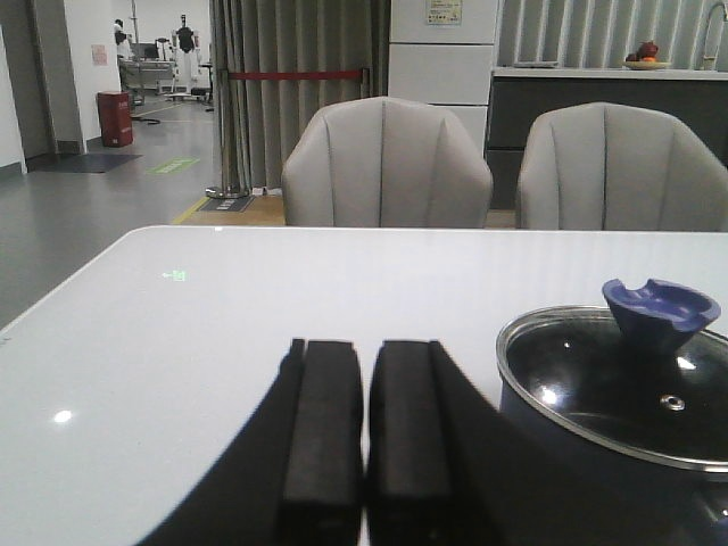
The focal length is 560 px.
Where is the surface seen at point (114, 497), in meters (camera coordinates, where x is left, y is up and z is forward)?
(0.157, -0.156, 0.352)

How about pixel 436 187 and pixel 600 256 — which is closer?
pixel 600 256

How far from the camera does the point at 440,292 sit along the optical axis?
0.657 meters

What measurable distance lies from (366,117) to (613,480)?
1.086 m

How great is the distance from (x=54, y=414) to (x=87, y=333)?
13.1 centimetres

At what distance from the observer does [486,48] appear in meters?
2.691

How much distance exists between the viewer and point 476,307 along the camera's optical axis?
0.623 metres

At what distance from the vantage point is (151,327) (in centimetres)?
56.2

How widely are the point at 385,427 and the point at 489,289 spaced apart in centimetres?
60.1

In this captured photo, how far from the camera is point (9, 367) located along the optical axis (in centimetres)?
48.6

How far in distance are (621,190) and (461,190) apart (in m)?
0.369

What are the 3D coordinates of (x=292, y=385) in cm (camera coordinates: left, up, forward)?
(1.2, -2.3, 9.4)

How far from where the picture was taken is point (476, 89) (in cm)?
275.7

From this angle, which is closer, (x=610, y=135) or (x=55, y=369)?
(x=55, y=369)

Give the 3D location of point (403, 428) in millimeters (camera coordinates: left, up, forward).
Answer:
(-6, -28, 87)

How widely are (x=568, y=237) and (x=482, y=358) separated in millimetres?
424

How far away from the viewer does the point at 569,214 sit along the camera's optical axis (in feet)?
4.142

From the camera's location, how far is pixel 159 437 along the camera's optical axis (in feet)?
1.331

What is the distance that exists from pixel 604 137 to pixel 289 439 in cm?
134.5

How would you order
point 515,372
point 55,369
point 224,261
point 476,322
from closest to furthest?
point 515,372
point 55,369
point 476,322
point 224,261

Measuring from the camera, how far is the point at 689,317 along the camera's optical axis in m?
0.317

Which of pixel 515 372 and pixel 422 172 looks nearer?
pixel 515 372

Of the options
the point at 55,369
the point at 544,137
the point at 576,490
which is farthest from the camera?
the point at 544,137
